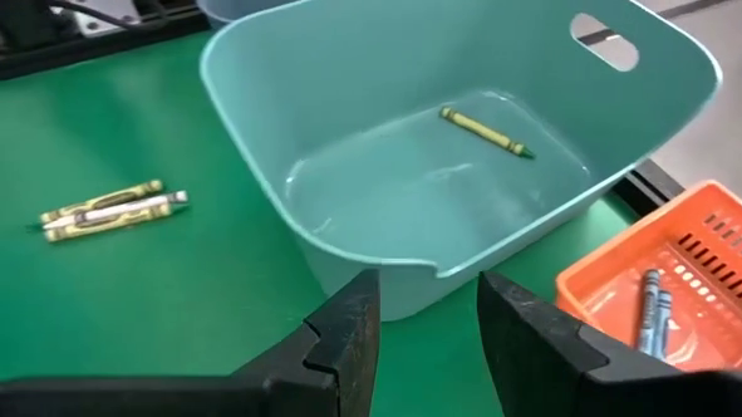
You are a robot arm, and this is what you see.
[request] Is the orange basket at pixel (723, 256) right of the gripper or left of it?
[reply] right
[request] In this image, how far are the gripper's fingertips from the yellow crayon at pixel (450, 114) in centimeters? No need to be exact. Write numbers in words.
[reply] twenty-eight centimetres
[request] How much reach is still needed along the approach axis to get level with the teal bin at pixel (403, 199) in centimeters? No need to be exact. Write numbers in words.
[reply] twenty-one centimetres
